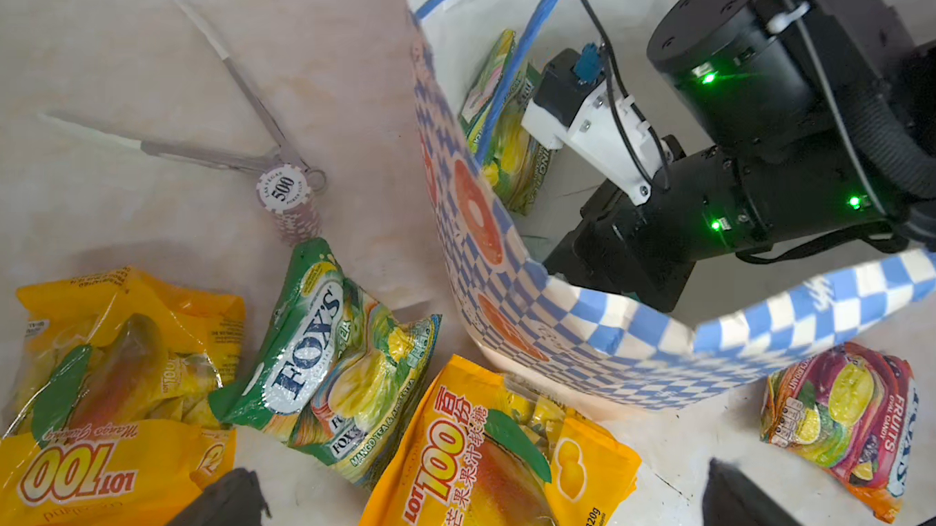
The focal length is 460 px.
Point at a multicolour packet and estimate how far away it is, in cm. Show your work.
Position in the image: (839, 402)
Endpoints: (761, 414), (911, 439)
Size in pixels = √((911 − 761)² + (439 − 414)²) = 152 px
Real size ≈ 12.9 cm
Distance from the camera = focal length × real size / size in pixels = 460 × 12.9 / 152 = 39.0 cm
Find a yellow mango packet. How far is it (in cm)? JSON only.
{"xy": [503, 486], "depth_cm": 29.6}
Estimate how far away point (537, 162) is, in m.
0.418
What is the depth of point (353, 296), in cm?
37.2
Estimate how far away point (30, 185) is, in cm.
39.8
